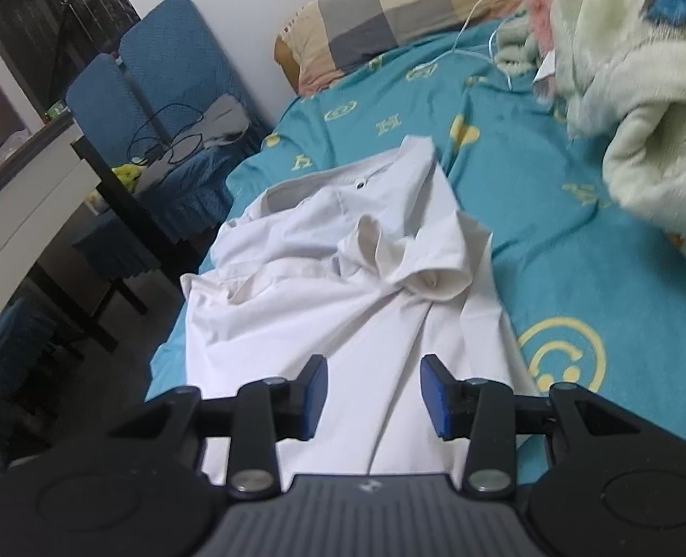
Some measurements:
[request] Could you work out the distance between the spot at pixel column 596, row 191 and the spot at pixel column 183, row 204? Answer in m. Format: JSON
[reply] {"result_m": 1.159}
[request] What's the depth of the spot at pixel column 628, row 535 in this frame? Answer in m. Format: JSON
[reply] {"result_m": 0.036}
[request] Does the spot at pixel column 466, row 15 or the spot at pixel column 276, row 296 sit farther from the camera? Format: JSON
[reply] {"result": "spot at pixel column 466, row 15"}
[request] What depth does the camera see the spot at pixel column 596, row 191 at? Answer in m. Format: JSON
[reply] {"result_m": 0.363}
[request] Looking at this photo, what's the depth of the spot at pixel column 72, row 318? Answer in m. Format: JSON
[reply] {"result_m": 1.389}
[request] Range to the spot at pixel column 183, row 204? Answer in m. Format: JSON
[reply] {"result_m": 1.211}
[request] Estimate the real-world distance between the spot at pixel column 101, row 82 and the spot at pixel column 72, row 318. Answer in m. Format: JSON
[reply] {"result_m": 0.946}
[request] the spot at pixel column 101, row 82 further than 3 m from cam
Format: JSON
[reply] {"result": false}
